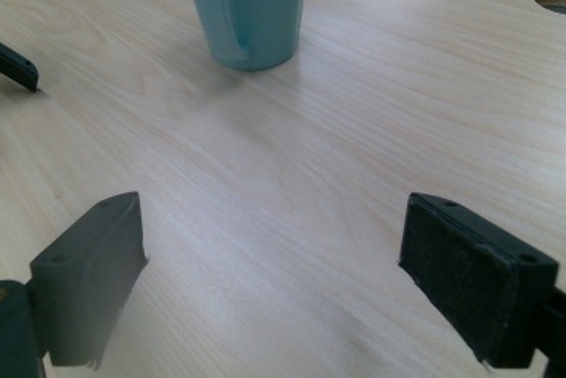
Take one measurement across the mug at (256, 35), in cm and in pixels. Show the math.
Real span: about 6.5 cm
Edge pixels: (205, 35), (297, 35)
Span in pixels = 297 - 205 = 92 px
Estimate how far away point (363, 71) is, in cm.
23.7
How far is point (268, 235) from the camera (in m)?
0.172
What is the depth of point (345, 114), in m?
0.216
